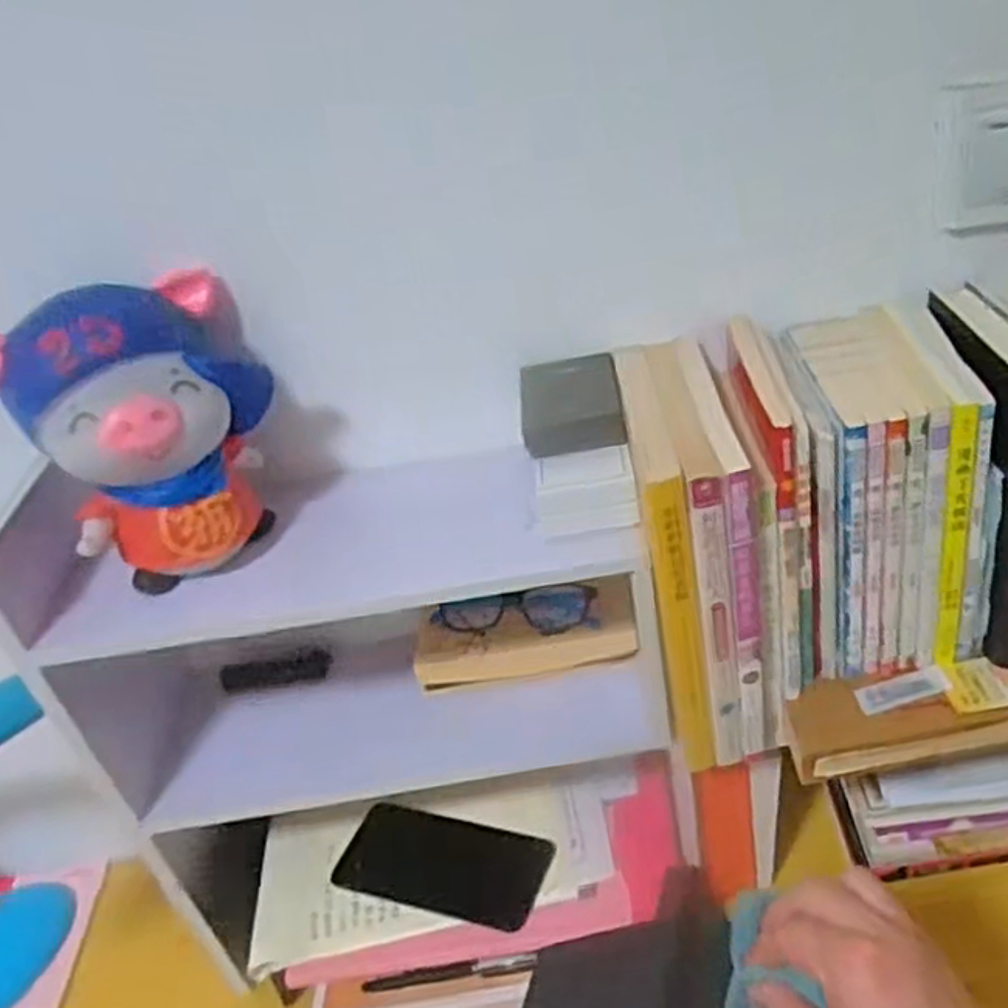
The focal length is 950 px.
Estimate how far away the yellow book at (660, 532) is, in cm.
65.0
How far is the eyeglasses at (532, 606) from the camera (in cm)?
72.9
